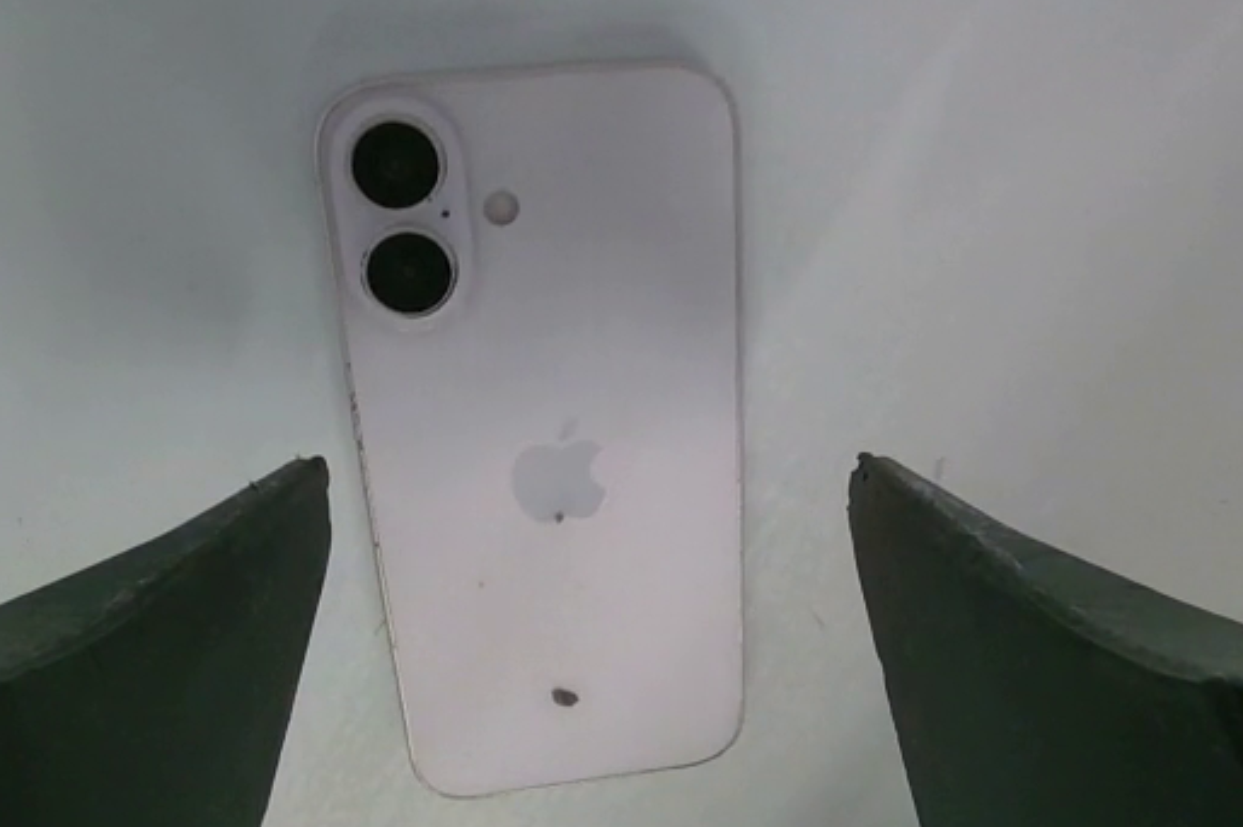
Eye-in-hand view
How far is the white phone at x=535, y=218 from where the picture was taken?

16.1 cm

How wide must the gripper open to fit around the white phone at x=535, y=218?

7.1 cm

